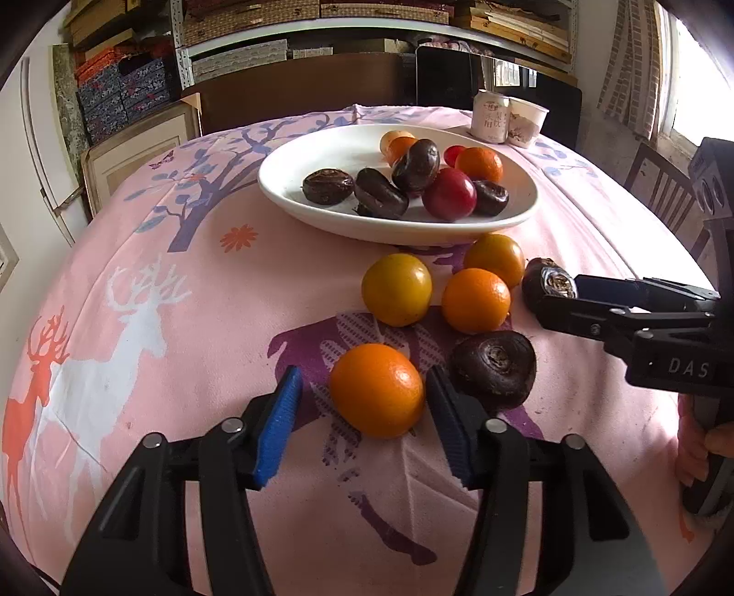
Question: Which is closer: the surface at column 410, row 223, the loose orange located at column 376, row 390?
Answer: The loose orange located at column 376, row 390.

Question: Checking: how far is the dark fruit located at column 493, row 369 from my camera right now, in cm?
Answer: 11.3 cm.

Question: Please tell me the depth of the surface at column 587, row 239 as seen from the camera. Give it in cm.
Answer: 21.0 cm.

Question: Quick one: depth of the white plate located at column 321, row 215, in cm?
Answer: 15.8 cm.

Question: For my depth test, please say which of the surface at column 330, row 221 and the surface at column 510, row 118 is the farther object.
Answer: The surface at column 510, row 118.

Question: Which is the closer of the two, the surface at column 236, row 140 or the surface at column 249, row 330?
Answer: The surface at column 249, row 330.

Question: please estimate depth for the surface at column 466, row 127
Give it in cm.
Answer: 41.7 cm.

